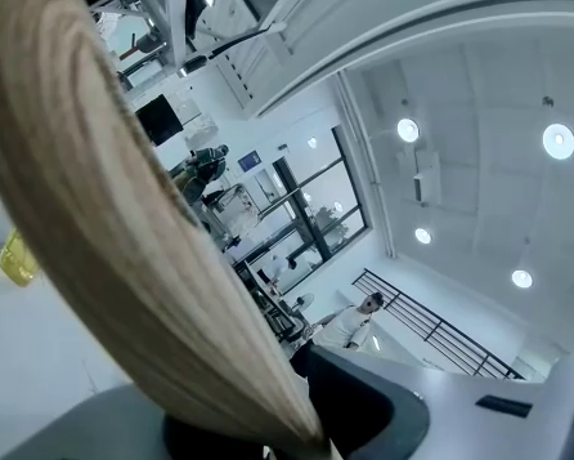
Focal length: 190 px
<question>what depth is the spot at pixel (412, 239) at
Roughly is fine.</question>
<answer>223 inches.</answer>
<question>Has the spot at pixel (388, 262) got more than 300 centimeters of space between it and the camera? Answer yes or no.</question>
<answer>Yes.</answer>
